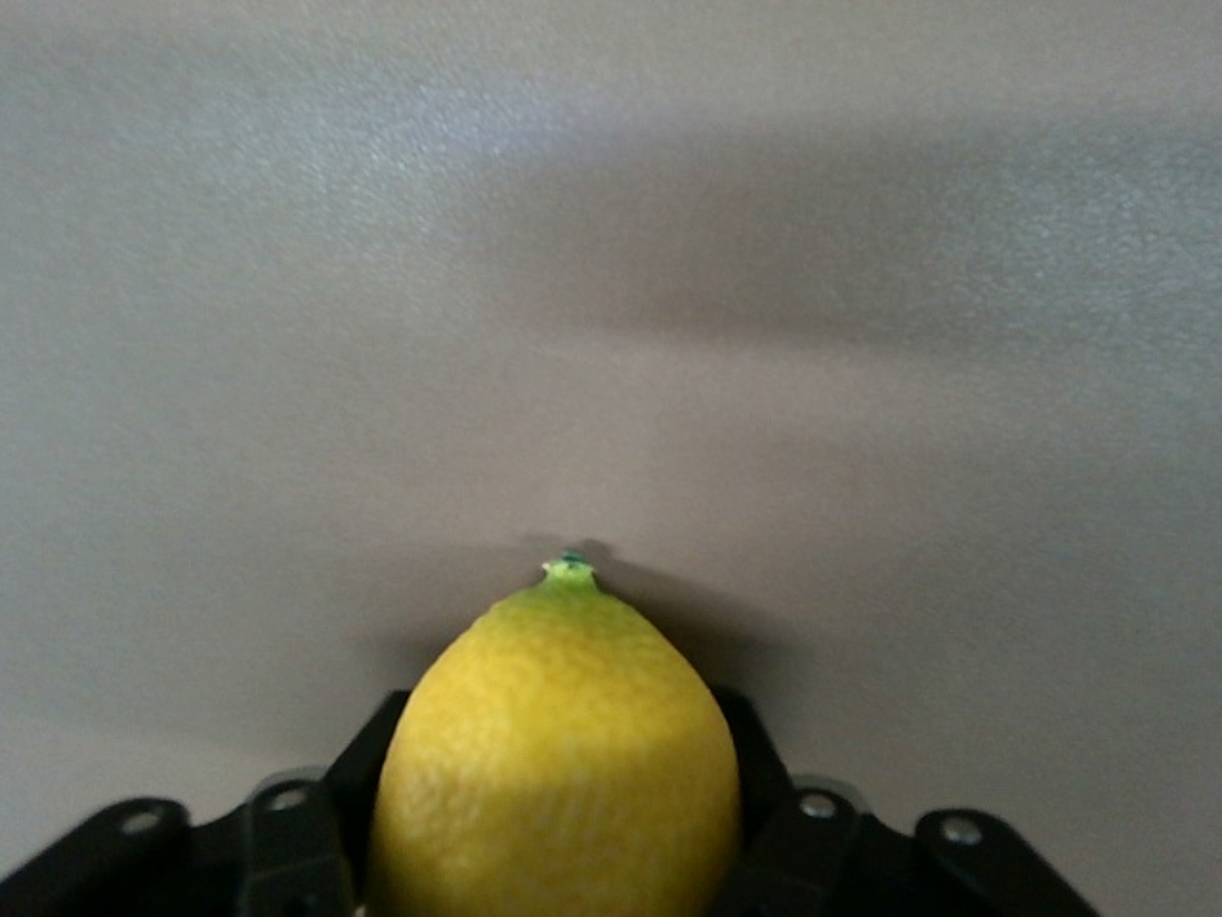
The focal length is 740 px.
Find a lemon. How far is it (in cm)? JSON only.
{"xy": [562, 768], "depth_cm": 10.3}
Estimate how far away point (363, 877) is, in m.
0.112
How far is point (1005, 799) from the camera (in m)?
0.154
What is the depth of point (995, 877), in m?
0.096
